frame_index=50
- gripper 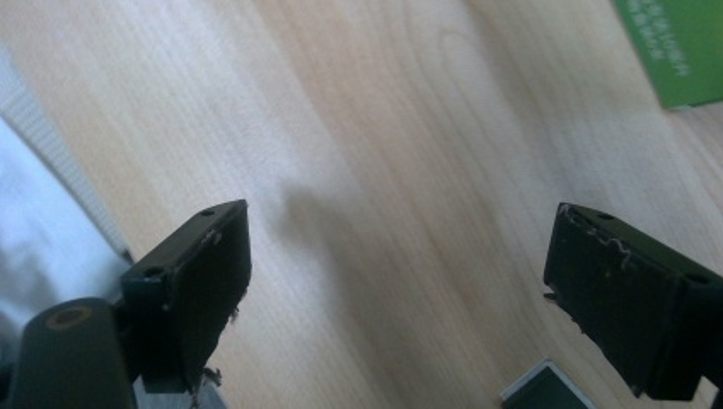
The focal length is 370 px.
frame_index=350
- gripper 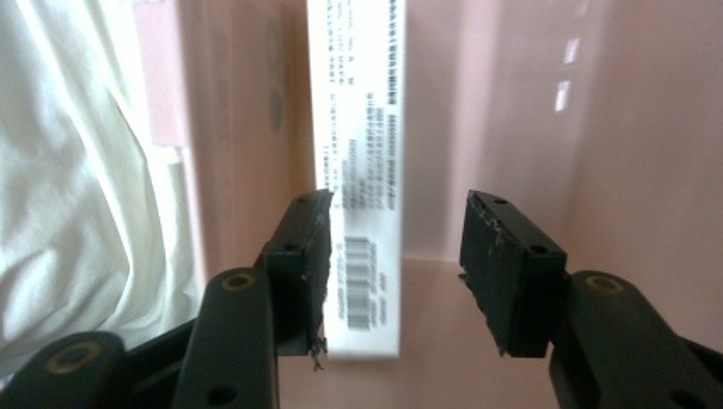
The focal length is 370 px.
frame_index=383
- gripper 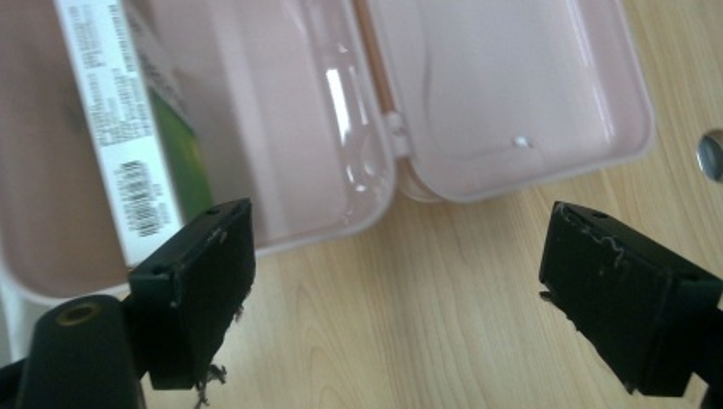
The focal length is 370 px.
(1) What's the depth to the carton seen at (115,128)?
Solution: 175 mm
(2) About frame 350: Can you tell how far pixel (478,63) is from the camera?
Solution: 192 mm
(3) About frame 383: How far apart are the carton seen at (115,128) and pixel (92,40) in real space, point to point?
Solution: 44 mm
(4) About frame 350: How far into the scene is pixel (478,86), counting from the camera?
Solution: 195 mm
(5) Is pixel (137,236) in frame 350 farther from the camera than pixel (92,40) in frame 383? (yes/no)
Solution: Yes
